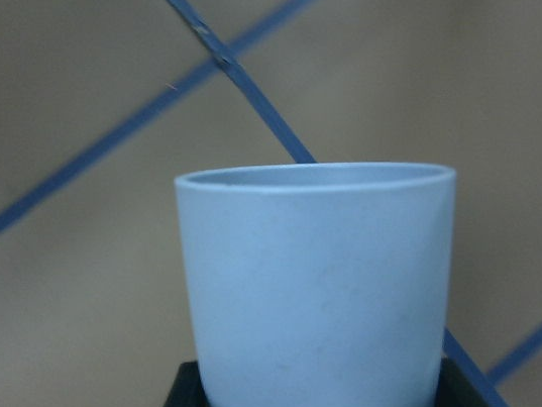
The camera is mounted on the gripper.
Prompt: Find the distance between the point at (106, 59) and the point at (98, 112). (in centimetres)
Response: 3.3 centimetres

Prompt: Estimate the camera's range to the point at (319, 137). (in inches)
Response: 11.2 inches

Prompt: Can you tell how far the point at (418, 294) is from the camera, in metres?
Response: 0.128 metres

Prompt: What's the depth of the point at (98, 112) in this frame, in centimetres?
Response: 28.1 centimetres

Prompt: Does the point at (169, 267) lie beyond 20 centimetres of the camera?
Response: yes

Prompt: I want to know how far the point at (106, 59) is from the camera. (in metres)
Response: 0.285 metres

